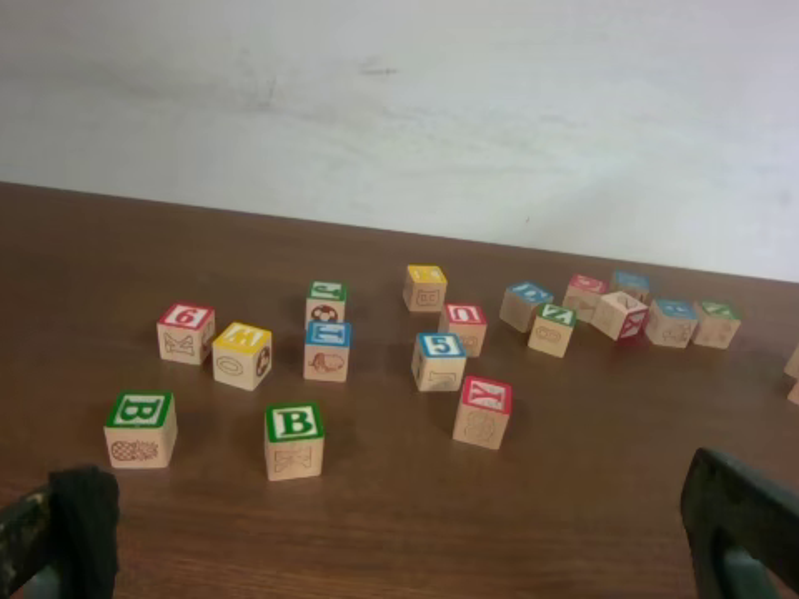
Prompt: Loading items starting from the right side of the image, is the block at x=140, y=425 loaded before or after the blue-lettered cube at x=328, y=333?
Options: before | after
Response: after

Prompt: To increase the gap between the block at x=140, y=425 and the blue-lettered cube at x=328, y=333 by moving only the block at x=140, y=425, do I sweep it left or right in the image?
Options: left | right
Response: left

